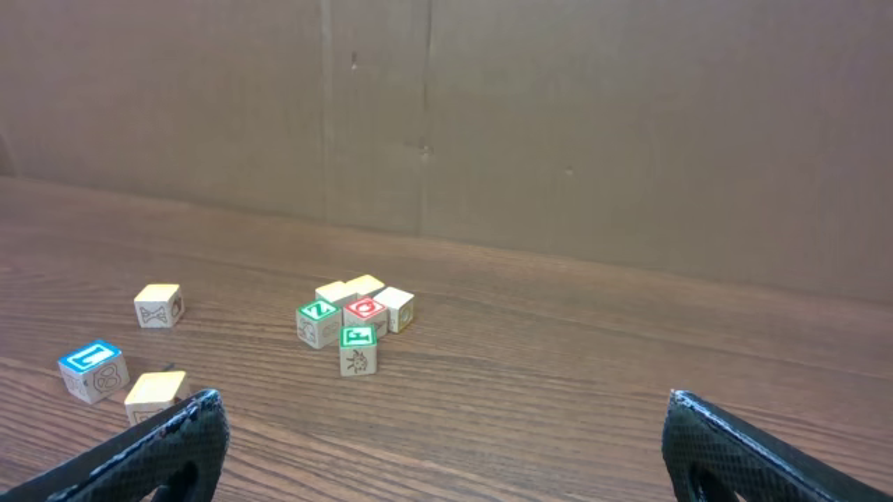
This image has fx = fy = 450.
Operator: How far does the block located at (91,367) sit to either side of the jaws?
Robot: Left by 10.3 in
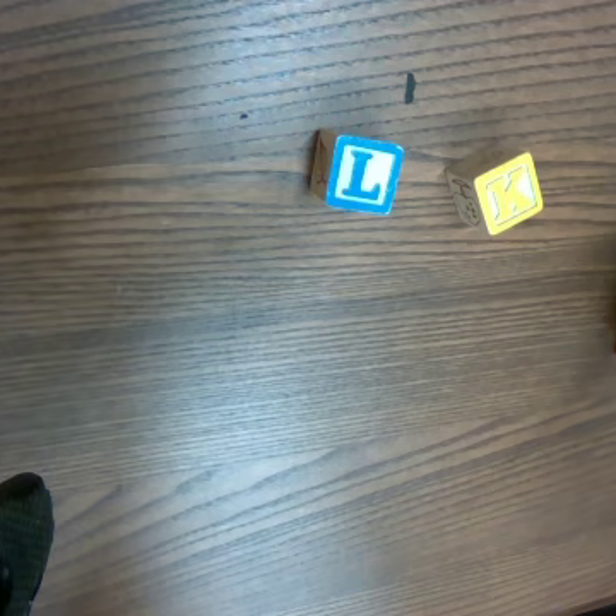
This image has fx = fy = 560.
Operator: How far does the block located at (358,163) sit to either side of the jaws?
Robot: Right by 0.4 in
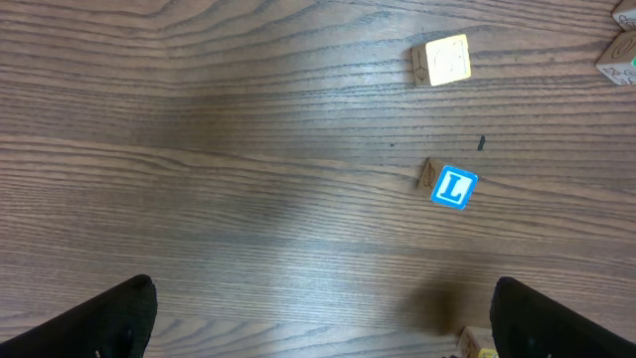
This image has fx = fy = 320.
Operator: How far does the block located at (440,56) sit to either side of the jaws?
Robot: Right by 3.3 in
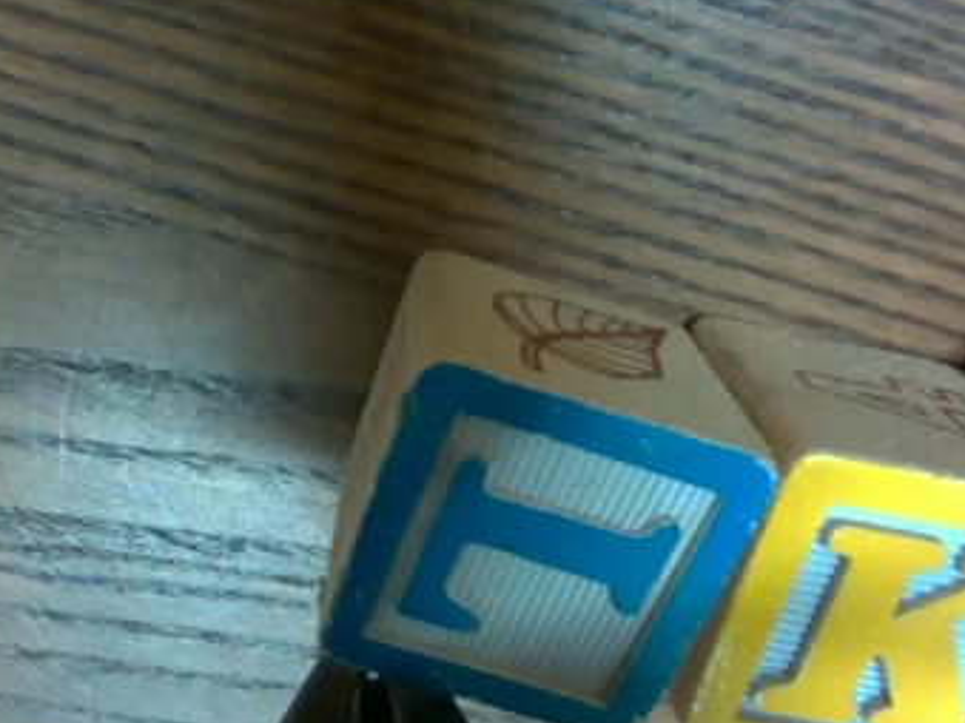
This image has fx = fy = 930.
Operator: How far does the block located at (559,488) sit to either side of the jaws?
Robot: Right by 0.6 in
